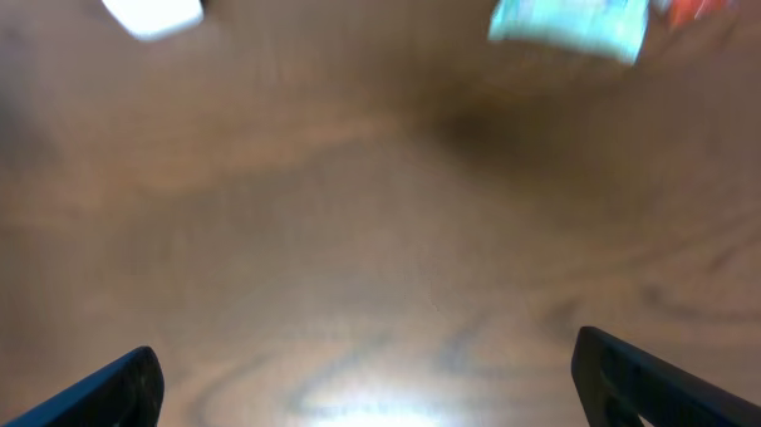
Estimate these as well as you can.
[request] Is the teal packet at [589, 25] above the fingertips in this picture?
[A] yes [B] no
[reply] A
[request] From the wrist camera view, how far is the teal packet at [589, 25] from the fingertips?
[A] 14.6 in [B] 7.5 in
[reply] A
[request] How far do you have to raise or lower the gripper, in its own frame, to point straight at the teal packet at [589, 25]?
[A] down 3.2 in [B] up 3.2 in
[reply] B
